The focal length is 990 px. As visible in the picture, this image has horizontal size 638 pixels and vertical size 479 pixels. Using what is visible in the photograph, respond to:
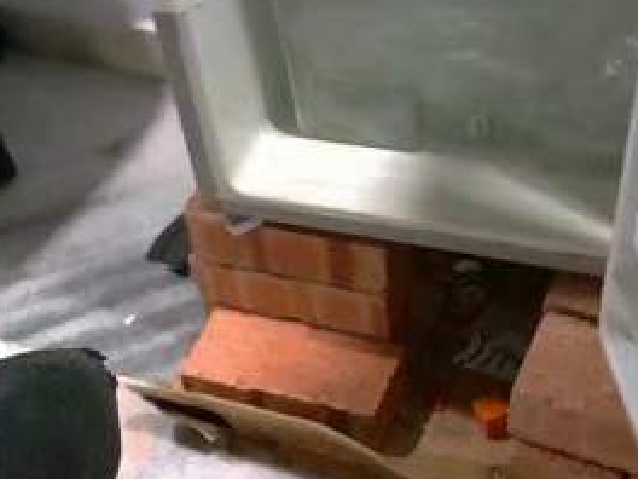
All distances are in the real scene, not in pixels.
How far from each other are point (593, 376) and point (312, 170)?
0.293m

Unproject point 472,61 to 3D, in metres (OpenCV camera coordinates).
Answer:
(0.120, -0.137, 0.773)

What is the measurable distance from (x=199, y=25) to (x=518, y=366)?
445 mm

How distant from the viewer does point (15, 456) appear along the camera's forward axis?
7.5cm

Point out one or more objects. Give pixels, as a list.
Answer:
- clear crisper drawer (441, 27)

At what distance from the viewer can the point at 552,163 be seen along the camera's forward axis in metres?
0.813

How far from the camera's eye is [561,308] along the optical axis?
2.538ft

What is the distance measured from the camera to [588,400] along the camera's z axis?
71.3cm

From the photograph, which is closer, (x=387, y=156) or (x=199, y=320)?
(x=387, y=156)

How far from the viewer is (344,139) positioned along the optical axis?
87.1 cm

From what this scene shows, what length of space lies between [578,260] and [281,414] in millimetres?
290

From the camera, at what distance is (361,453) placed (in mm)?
839

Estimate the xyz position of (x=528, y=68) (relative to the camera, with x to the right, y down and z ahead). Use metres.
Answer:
(0.161, -0.130, 0.761)

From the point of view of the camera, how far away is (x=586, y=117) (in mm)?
772

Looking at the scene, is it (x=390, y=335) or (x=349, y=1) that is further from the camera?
(x=390, y=335)

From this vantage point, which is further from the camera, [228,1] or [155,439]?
[155,439]

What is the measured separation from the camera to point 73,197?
123.1 centimetres

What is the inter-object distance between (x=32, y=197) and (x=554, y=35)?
0.739m
